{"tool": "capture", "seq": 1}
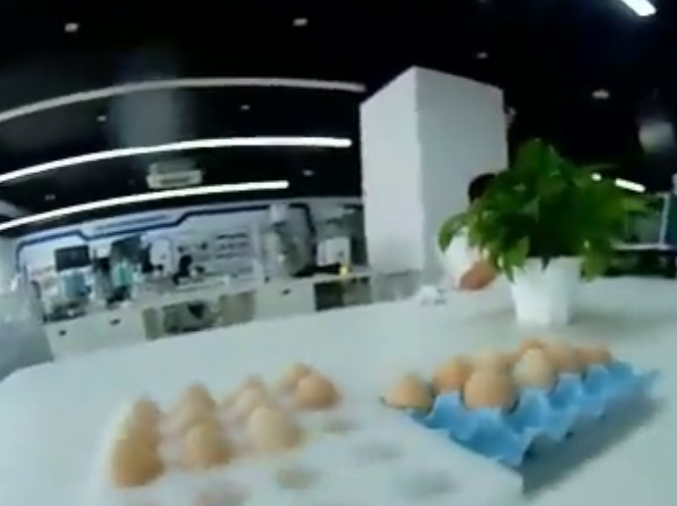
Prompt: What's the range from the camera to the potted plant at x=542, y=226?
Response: Estimated at 68 centimeters.

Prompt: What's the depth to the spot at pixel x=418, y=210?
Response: 344 centimeters, roughly.

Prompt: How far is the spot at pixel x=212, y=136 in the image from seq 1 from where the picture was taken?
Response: 491 centimeters or so.

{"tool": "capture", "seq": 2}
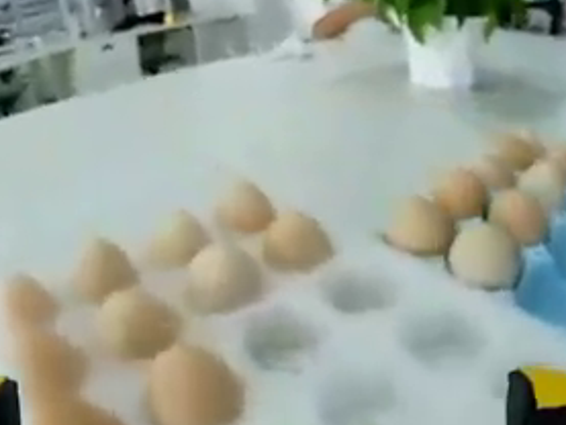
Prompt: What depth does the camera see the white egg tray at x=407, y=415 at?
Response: 16 centimeters from the camera.

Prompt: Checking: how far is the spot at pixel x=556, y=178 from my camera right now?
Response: Its depth is about 27 centimeters.

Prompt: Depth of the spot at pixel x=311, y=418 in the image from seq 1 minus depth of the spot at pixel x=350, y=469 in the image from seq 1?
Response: by 8 centimeters

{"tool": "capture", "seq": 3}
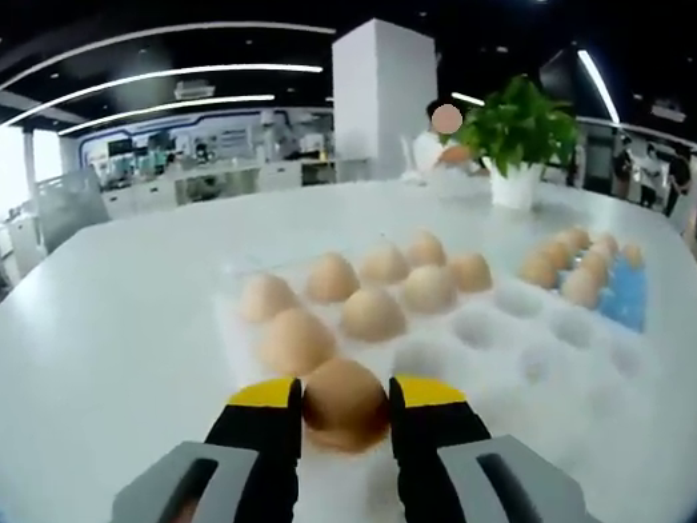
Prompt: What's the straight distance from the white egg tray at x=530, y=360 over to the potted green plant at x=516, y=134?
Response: Looks like 60 centimeters.

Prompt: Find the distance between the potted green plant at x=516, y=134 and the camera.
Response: Somewhere near 53 centimeters.

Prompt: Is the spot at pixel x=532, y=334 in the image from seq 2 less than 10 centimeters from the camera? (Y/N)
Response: N

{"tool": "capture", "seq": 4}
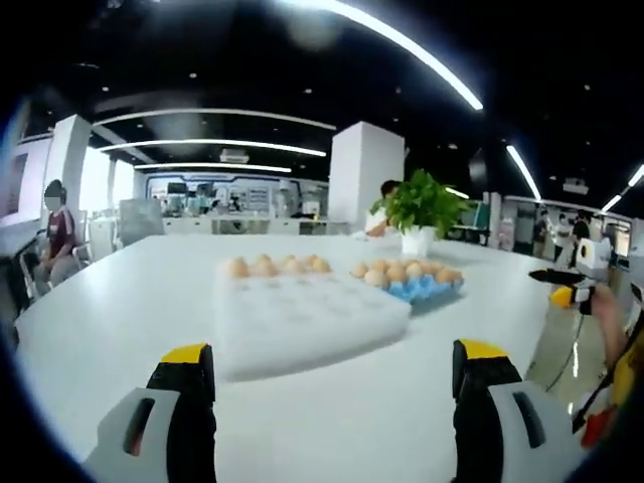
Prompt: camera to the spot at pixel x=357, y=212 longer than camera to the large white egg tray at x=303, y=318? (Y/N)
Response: Y

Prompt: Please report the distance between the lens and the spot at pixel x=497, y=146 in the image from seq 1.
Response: It's roughly 372 centimeters from the lens.

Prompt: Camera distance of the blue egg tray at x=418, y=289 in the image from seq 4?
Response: 35 centimeters or so.

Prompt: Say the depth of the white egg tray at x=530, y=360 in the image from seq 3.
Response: 14 centimeters or so.

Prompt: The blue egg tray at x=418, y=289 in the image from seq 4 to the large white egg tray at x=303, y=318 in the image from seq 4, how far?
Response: About 21 centimeters apart.

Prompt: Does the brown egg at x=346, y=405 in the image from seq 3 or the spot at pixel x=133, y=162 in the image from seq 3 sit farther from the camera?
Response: The spot at pixel x=133, y=162 in the image from seq 3 is the more distant one.

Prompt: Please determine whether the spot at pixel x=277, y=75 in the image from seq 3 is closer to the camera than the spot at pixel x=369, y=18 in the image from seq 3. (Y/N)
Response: N

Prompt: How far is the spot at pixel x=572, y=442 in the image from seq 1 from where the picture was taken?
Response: That's 26 centimeters.

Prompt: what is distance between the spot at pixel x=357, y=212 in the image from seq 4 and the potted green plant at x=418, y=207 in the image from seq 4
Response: Straight line: 278 centimeters.

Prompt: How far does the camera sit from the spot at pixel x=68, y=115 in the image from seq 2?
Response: It's 74 centimeters away.

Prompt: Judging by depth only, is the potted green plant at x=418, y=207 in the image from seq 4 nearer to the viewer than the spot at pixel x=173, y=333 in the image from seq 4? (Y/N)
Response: N

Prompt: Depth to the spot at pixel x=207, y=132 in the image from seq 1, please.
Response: Maybe 472 centimeters.

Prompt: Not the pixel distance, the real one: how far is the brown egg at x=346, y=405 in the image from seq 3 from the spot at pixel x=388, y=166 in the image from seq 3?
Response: approx 338 centimeters

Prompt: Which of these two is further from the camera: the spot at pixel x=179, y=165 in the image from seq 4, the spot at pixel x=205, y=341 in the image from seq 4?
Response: The spot at pixel x=179, y=165 in the image from seq 4 is further away.

